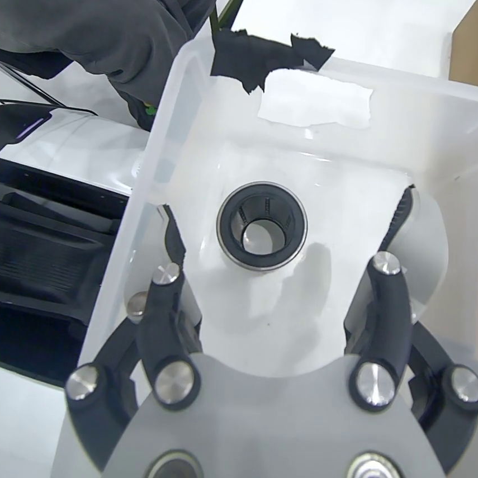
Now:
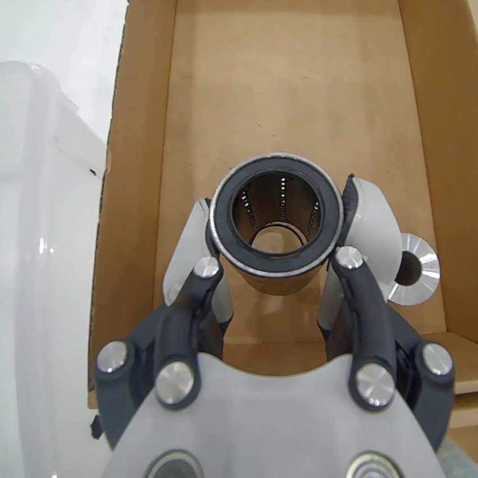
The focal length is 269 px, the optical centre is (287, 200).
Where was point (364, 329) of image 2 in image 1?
on the gripper
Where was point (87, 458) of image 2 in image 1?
hidden
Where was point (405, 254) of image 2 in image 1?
out of view
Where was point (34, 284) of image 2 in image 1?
out of view
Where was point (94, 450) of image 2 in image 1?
hidden
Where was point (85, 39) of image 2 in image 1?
[378, 61]
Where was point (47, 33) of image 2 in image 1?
[347, 45]
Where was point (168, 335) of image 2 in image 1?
on the gripper
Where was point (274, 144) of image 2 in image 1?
out of view
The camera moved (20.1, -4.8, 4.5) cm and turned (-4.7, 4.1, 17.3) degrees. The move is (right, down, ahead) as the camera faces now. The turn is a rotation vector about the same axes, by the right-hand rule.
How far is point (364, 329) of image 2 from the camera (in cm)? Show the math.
Same point in image 1: it moves with the camera, so can't triangulate
Depth by eye ≈ 6.9 cm
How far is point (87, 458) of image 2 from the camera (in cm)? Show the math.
Same point in image 1: hidden, so can't triangulate
Depth by eye ≈ 16.0 cm
